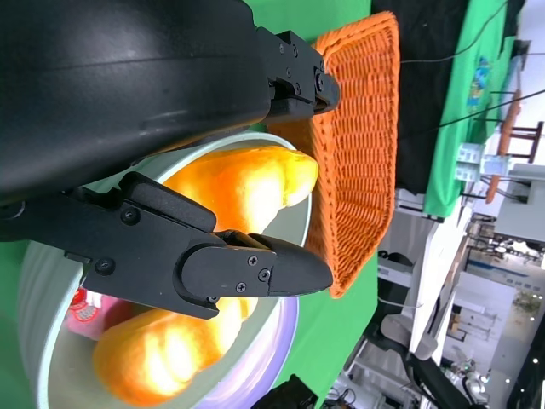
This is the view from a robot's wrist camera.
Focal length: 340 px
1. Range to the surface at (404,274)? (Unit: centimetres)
That's 123.5 cm.
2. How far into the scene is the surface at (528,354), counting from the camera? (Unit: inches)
Around 192.0 in.
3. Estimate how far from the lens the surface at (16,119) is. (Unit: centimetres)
4.9 cm from the camera.
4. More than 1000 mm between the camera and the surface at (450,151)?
No.
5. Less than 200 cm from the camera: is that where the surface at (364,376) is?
No.
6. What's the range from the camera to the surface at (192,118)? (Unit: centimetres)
6.9 cm, roughly.
